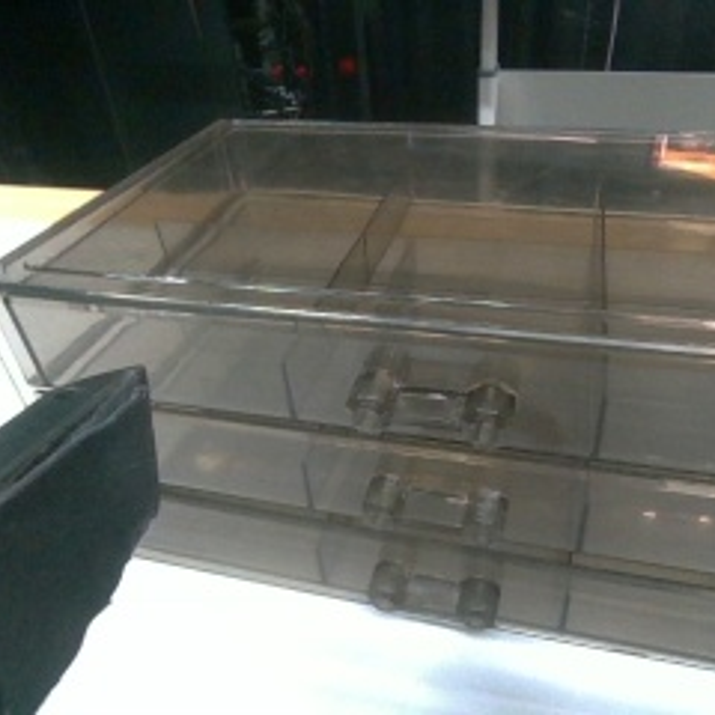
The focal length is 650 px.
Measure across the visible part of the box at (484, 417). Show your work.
Actual size ≈ 15.9 cm
Edge pixels: (450, 620), (534, 133)
Size in the image = √((534 - 450)² + (620 - 133)²) = 494 px
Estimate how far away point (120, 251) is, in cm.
19.3
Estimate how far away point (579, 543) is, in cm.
15.9
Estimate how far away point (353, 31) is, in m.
1.933
